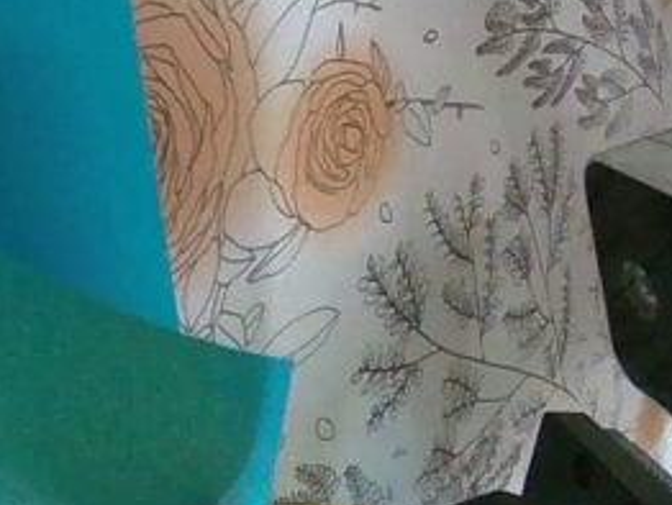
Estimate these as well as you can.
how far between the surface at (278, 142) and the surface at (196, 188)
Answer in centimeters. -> 1.7 centimeters
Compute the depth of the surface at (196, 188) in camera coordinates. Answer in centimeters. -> 12.6 centimeters
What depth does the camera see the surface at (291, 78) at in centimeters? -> 13.7 centimeters
